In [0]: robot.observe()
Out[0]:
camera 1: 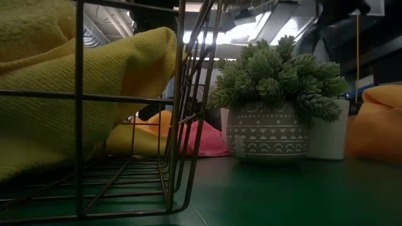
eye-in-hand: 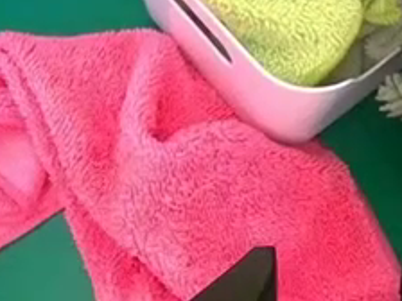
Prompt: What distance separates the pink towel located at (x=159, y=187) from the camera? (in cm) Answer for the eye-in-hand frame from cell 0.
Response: around 23.8 cm

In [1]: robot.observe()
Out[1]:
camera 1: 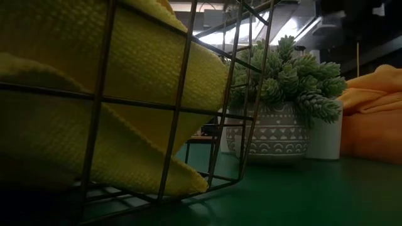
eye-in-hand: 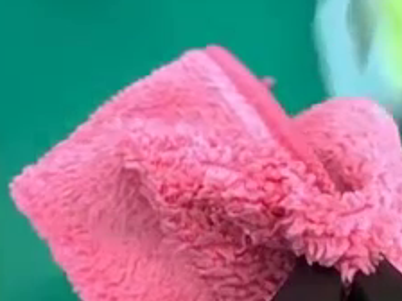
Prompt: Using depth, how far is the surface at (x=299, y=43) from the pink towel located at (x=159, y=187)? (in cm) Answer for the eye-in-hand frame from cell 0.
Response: around 8.0 cm

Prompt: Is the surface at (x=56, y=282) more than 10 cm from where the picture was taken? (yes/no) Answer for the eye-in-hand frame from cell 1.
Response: yes

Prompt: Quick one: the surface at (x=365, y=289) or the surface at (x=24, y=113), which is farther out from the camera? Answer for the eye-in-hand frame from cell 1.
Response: the surface at (x=24, y=113)

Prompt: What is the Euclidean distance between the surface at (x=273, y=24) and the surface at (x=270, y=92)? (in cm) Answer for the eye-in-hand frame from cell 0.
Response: around 2.8 cm

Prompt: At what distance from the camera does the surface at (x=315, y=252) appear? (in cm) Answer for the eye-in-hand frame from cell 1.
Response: around 9.7 cm

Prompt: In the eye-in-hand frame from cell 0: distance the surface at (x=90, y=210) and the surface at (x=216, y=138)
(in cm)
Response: around 6.1 cm

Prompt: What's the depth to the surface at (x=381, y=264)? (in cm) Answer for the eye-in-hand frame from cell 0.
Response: around 26.1 cm

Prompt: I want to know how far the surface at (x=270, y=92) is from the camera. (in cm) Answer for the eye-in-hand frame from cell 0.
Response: around 22.7 cm

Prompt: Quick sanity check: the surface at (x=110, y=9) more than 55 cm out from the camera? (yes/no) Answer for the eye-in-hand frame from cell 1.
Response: no

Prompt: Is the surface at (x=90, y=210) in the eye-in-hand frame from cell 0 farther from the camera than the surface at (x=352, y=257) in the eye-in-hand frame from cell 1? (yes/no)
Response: yes

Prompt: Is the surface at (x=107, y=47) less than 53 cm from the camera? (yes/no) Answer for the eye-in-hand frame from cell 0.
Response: yes

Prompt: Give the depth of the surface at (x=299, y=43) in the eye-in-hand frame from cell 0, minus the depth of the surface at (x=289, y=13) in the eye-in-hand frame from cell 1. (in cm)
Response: -24.8 cm

